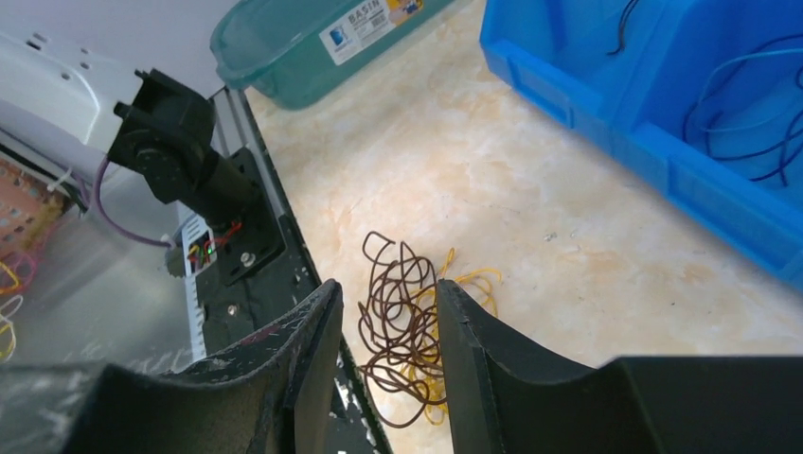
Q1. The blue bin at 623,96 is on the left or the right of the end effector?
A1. Right.

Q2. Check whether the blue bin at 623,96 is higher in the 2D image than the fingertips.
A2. Yes.

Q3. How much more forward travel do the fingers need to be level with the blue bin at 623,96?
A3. 127mm.

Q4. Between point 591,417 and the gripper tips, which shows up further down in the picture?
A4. Point 591,417.

